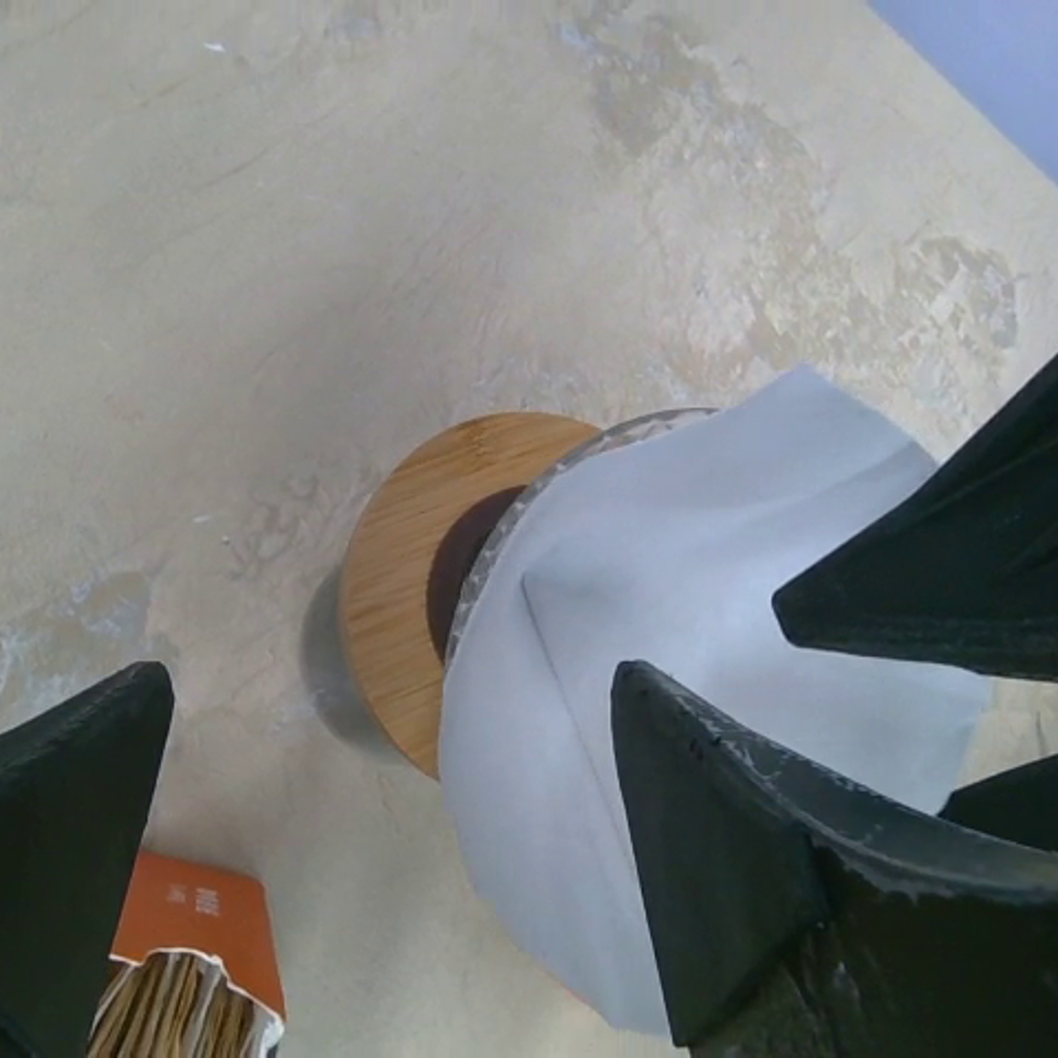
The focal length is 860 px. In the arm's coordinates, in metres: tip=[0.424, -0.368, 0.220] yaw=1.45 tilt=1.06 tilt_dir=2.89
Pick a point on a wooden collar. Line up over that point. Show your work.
Wooden collar: pixel (393, 574)
Where the gripper would land: (295, 703)
Offset right in the image ≈ 0.011 m
Offset up in the image ≈ 0.027 m
Image right, in the arm's axes = (cos(yaw), sin(yaw)) = (cos(1.45), sin(1.45)) = (0.121, 0.993)
Image up, in the arm's axes = (-sin(yaw), cos(yaw)) = (-0.993, 0.121)
Move = offset right · image right + offset up · image up = 0.011 · (0.121, 0.993) + 0.027 · (-0.993, 0.121) = (-0.025, 0.014) m
New position = tip + move = (0.424, -0.368) + (-0.025, 0.014) = (0.399, -0.354) m
Distance to move = √((-0.025)² + 0.014²) = 0.029 m
Lined up already (within 0.02 m)? 0.029 ≥ 0.02, so no
